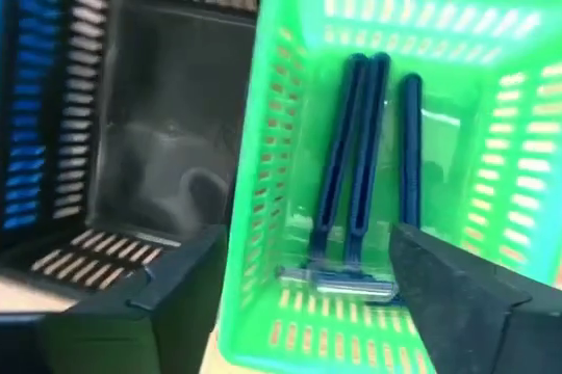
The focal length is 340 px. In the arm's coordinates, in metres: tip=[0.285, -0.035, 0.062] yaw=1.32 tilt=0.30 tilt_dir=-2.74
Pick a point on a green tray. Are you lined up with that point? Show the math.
Green tray: pixel (285, 136)
Where the gripper would land: (329, 209)
Offset right in the image ≈ -0.019 m
Offset up in the image ≈ 0.037 m
Image right, in the arm's axes = (cos(yaw), sin(yaw)) = (cos(1.32), sin(1.32)) = (0.248, 0.969)
Image up, in the arm's axes = (-sin(yaw), cos(yaw)) = (-0.969, 0.248)
Move = offset right × image right + offset up × image up = -0.019 × (0.248, 0.969) + 0.037 × (-0.969, 0.248) = (-0.041, -0.009) m
New position = tip + move = (0.285, -0.035) + (-0.041, -0.009) = (0.244, -0.044) m
Length of the move = √((-0.041)² + (-0.009)²) = 0.042 m
Lined up (within 0.02 m)? 0.042 ≥ 0.02, so no
